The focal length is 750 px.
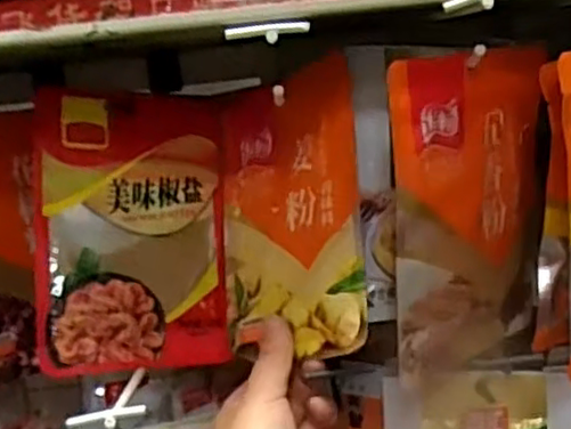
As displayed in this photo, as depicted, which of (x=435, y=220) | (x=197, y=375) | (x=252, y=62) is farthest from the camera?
(x=252, y=62)

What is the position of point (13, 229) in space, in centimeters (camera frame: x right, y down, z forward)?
(-18.9, 1.1, 52.8)

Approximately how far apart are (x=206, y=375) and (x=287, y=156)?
196mm

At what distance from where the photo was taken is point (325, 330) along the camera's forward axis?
436 mm

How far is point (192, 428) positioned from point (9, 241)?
181 millimetres

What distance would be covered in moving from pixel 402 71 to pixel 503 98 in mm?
88

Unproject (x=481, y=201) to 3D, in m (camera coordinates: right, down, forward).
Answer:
(0.116, -0.008, 0.442)

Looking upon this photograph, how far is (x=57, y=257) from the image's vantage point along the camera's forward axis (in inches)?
18.86

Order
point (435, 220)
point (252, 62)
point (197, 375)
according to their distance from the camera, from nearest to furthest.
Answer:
1. point (435, 220)
2. point (197, 375)
3. point (252, 62)

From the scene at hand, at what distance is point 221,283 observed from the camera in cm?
52.3

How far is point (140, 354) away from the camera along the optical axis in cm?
48.7

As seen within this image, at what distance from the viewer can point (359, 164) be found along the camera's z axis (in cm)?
45.7

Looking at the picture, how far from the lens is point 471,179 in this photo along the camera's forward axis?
17.00 inches

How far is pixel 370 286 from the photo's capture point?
474 mm

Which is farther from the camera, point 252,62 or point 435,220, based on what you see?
point 252,62

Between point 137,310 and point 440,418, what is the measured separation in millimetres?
216

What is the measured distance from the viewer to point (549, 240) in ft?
1.429

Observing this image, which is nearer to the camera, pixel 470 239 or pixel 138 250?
pixel 470 239

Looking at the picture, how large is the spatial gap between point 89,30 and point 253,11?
0.082 meters

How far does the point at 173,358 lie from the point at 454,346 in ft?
0.595

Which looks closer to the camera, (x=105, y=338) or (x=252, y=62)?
(x=105, y=338)

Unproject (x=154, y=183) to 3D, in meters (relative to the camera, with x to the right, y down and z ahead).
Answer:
(-0.089, -0.021, 0.516)

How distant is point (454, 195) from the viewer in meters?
0.426
